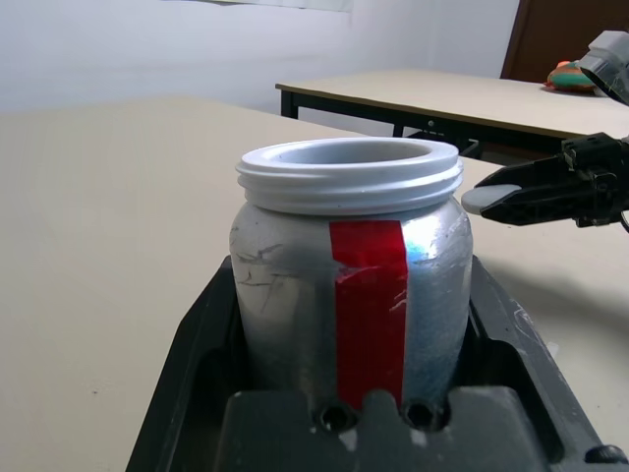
Give an estimate of the distance between point x=614, y=149 and the red strip at x=365, y=296.
=> 30.2cm
how about point x=369, y=255, is it farther than 16cm from the camera
Write 1 for yes and 0 for no.
=> 0
Looking at this photo, what's the depth of the red strip at x=365, y=296?
=> 7.2cm
Compare the depth of point x=614, y=149 and point x=287, y=380; which is closer to the camera?
=> point x=287, y=380
Depth to point x=526, y=342, please.
=> 7.6cm
What's the depth of point x=326, y=437 in this frame?
=> 5.8cm
Work out how far point x=434, y=258 is from the camera's viewpoint.
=> 7.4cm
Range to point x=310, y=237?
=> 7.3cm
